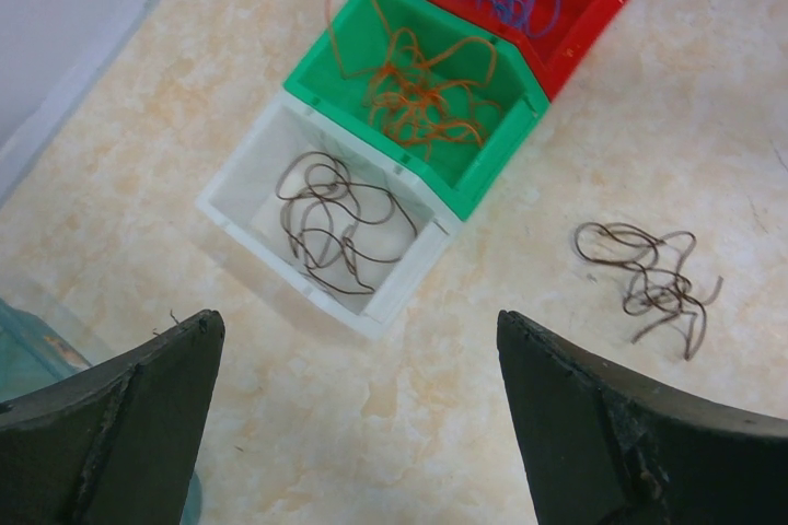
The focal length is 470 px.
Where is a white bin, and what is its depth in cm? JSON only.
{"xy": [290, 131], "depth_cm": 41.4}
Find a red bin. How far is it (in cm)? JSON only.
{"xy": [554, 51], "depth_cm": 37.2}
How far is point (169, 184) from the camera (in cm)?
48.2
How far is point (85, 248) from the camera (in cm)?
49.0
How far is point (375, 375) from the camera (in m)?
0.405
